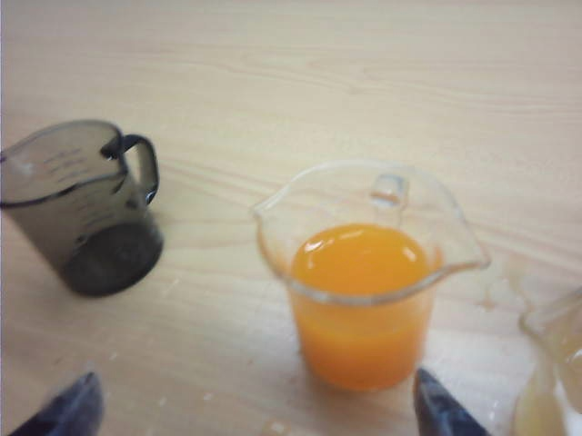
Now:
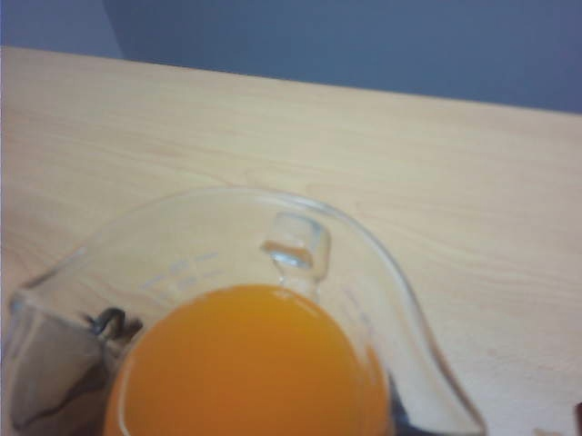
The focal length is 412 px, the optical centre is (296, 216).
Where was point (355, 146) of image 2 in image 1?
[356, 28]
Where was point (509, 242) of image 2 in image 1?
[524, 84]
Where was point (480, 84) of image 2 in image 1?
hidden
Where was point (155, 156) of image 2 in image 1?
[147, 54]
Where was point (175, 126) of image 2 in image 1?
[166, 30]
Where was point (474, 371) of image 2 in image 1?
[500, 181]
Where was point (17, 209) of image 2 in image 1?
[8, 106]
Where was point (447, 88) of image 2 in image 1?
hidden
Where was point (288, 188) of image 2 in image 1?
[290, 65]
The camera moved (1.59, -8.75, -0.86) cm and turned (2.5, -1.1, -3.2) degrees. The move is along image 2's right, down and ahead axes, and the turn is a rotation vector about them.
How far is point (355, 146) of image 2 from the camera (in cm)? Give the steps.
Same point in image 1: (356, 28)
Lens distortion: small
Corrected for the turn = (356, 28) rotated by (-2.5, 1.1, 3.2) degrees = (373, 53)
Shift in y = 53 − 146 = -93 px
Pixels from centre = 53 − 216 = -163 px
Depth = (focal length × move down − pixels from centre × move ahead) ÷ shift = (412 × (-8.75) − (-163) × (-0.86)) ÷ (-93) = (-3605 − 140.18) ÷ (-93) = -3745.18 ÷ (-93) = 40.3 cm
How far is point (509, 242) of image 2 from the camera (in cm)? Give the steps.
Same point in image 1: (524, 84)
Lens distortion: small
Corrected for the turn = (524, 84) rotated by (-2.5, 1.1, 3.2) degrees = (538, 115)
Shift in y = 115 − 242 = -127 px
Pixels from centre = 115 − 216 = -101 px
Depth = (focal length × move down − pixels from centre × move ahead) ÷ shift = (412 × (-8.75) − (-101) × (-0.86)) ÷ (-127) = (-3605 − 86.86) ÷ (-127) = -3691.86 ÷ (-127) = 29.1 cm
